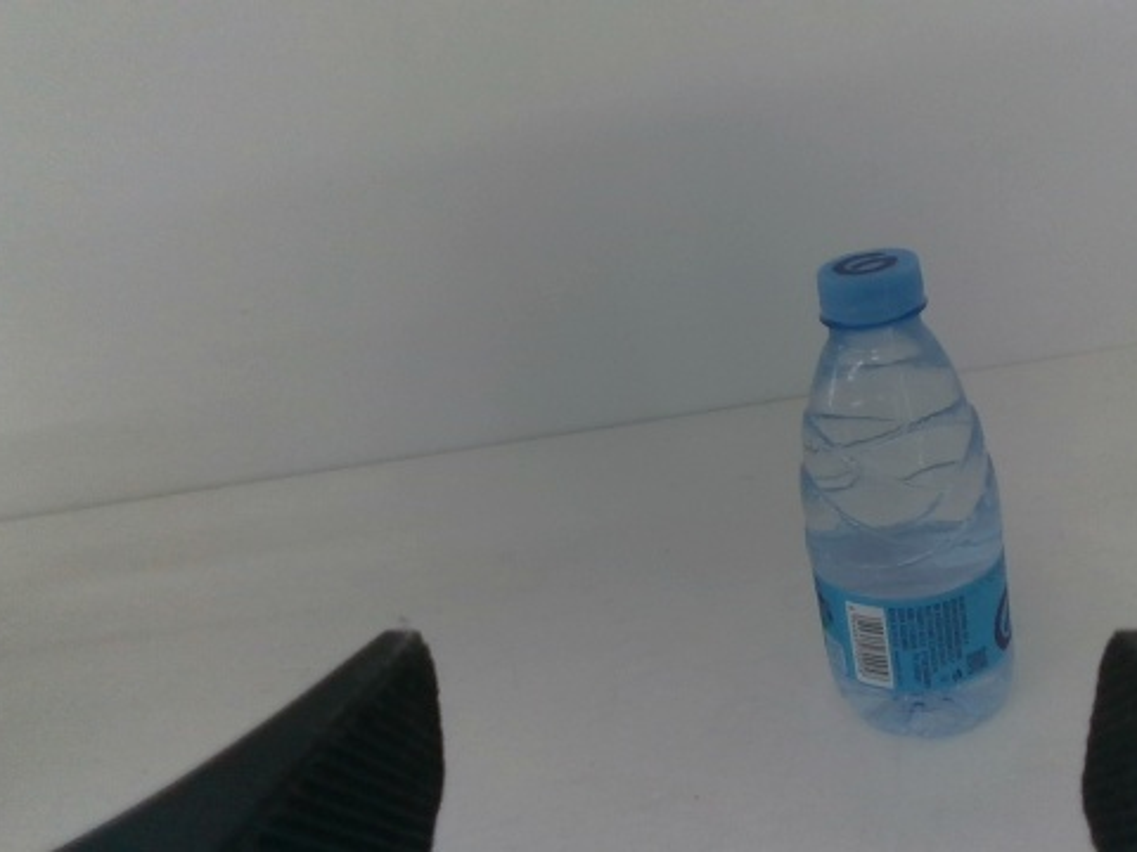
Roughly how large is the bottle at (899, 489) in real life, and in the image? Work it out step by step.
True size ≈ 16.3 cm
Edge pixels: (875, 252), (924, 735)
Apparent size = √((924 - 875)² + (735 - 252)²) = 485 px
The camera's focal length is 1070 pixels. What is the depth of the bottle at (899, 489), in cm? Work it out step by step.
Distance = focal length × true size / apparent size = 1070 × 16.3 / 485 = 36.0 cm
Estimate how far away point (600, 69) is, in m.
0.57
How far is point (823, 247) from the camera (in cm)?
60.6
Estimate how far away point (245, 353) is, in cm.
66.3
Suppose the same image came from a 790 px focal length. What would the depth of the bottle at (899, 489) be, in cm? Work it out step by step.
Distance = focal length × true size / apparent size = 790 × 16.3 / 485 = 26.6 cm
